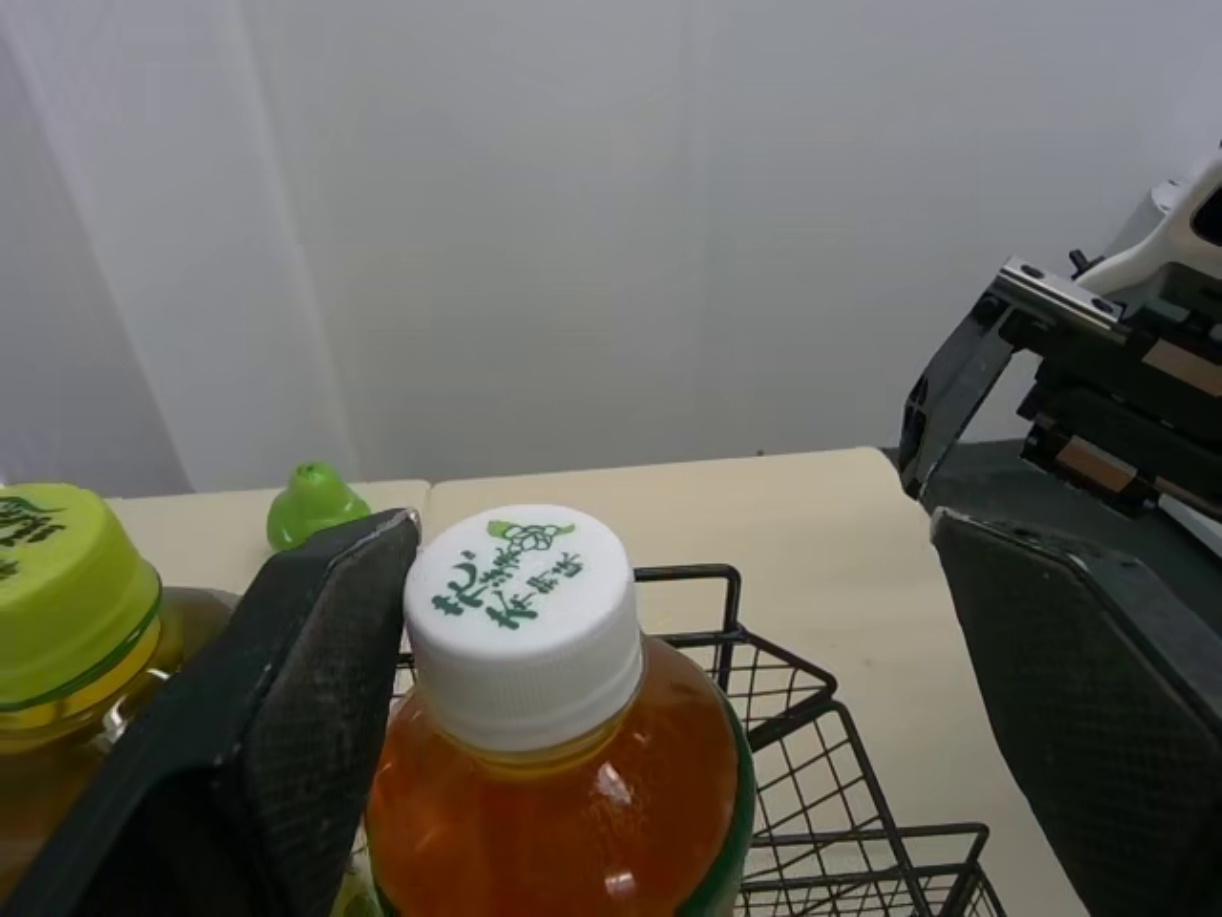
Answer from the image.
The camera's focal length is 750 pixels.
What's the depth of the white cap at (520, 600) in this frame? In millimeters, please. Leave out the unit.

85

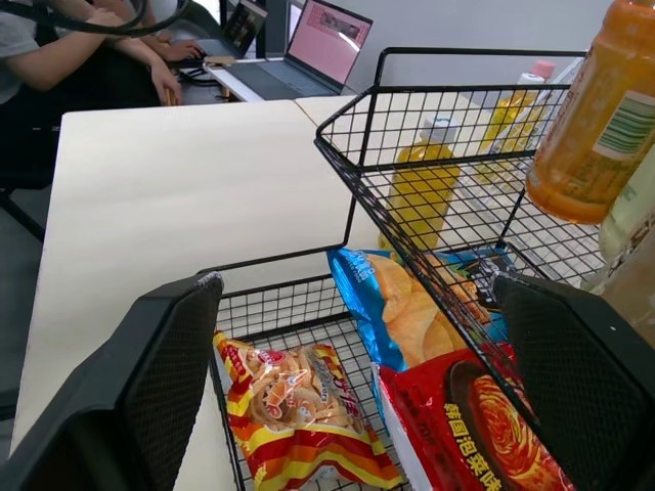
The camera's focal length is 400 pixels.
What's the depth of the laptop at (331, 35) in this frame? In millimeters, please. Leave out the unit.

1190

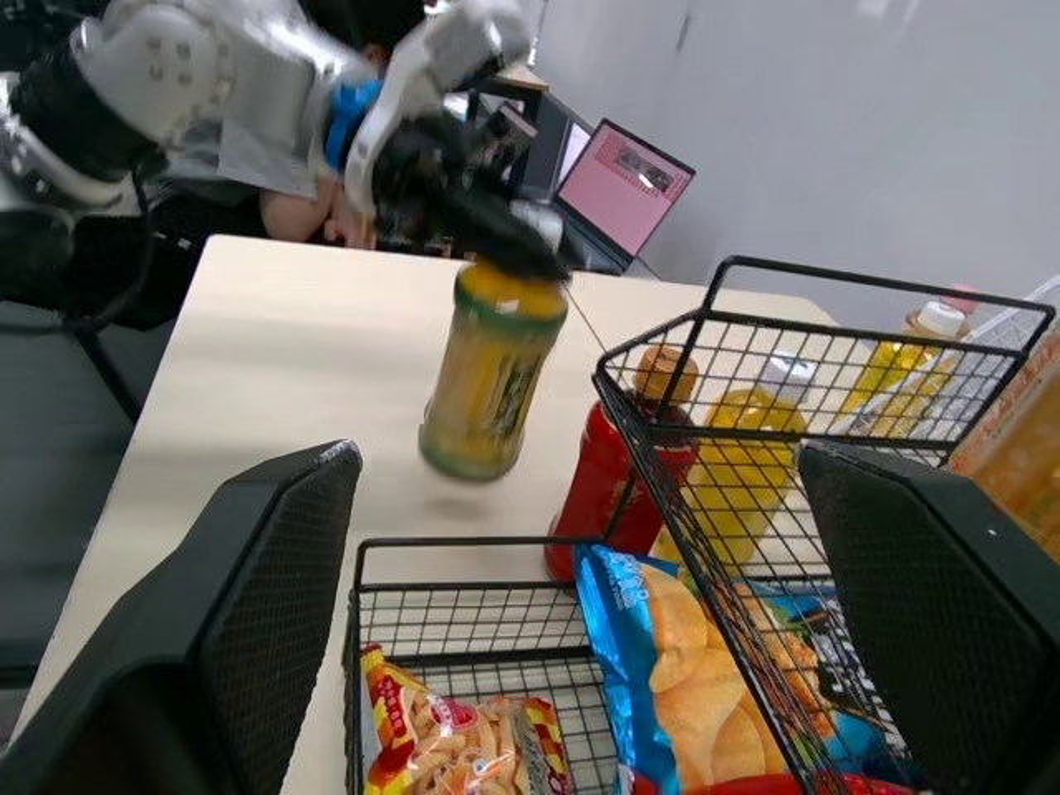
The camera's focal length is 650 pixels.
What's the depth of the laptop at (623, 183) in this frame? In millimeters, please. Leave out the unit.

1261

